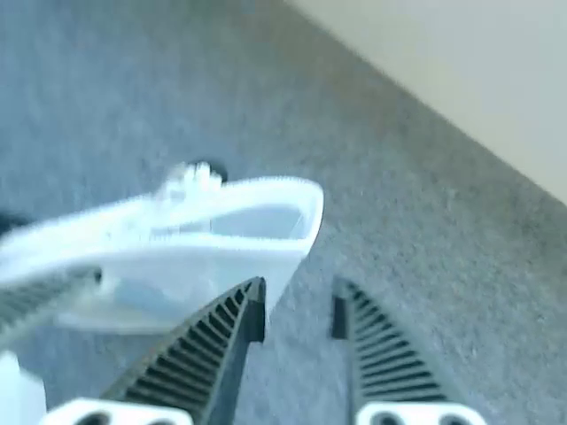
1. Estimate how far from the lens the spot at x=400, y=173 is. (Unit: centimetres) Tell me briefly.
The spot at x=400, y=173 sits about 44.6 cm away.
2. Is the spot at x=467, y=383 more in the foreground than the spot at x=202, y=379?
no
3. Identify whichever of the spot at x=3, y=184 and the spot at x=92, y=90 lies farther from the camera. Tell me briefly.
My answer is the spot at x=92, y=90.
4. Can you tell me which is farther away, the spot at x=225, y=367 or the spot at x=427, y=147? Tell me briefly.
My answer is the spot at x=427, y=147.
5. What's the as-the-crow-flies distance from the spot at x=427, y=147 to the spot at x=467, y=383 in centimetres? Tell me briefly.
About 26.0 cm.
